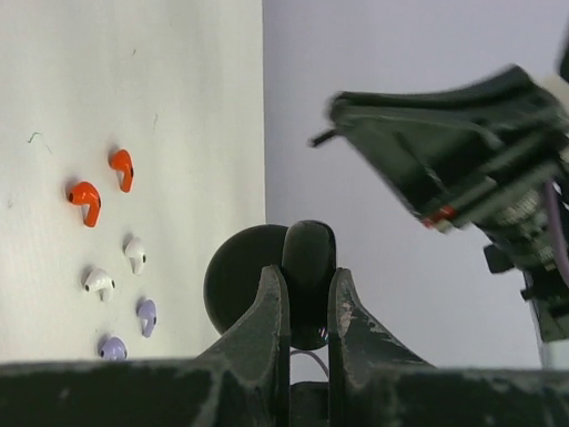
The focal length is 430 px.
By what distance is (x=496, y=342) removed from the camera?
80.5 cm

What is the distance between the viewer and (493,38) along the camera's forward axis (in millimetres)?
674

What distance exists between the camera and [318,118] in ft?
2.511

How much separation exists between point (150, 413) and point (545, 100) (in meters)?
0.258

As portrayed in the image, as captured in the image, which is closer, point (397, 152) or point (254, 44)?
point (397, 152)

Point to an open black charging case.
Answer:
[310,286]

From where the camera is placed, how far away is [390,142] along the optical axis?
238 mm

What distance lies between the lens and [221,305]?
160 millimetres

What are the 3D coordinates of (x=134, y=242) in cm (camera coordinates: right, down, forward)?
(-11.3, 2.2, 33.8)

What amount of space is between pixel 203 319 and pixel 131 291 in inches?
6.78

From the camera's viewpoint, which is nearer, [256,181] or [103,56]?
[103,56]

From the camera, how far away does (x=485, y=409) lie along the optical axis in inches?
1.22

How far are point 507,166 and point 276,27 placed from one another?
1.963 ft

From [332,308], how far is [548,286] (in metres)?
0.283

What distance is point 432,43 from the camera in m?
0.696

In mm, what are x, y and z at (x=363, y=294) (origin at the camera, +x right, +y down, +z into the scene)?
(154, 158, 832)

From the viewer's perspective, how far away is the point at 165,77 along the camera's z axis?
385 millimetres

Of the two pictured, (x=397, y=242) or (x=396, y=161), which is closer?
(x=396, y=161)
